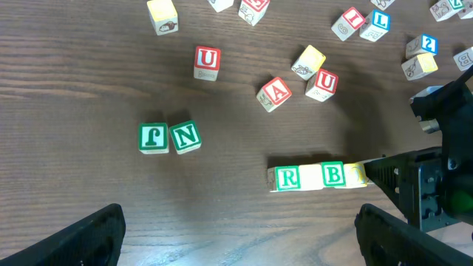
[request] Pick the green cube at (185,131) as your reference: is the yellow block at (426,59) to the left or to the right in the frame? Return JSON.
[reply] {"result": "right"}
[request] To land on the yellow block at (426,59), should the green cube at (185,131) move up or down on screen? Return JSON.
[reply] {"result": "up"}
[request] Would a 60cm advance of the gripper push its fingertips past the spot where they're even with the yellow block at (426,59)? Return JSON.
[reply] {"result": true}
